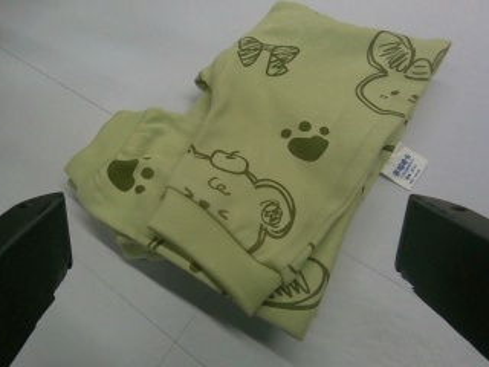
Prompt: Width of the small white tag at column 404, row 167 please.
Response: ~20 millimeters

